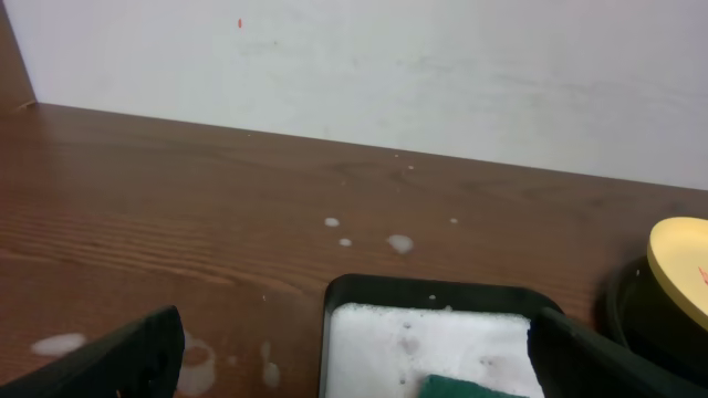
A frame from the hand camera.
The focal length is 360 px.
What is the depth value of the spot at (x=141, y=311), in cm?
27.7 cm from the camera.
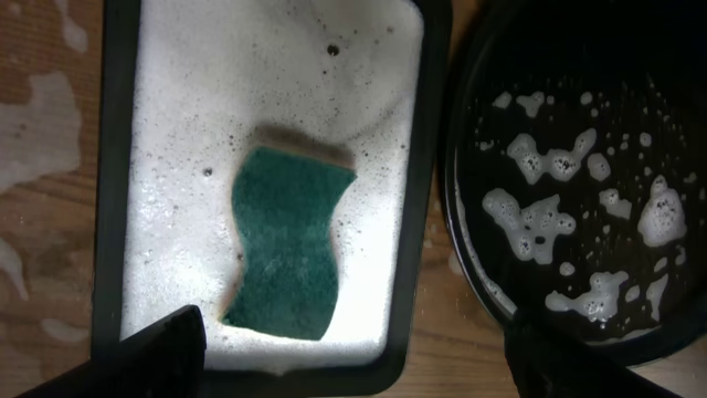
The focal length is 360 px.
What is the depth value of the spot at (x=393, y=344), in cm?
25.6 cm from the camera.
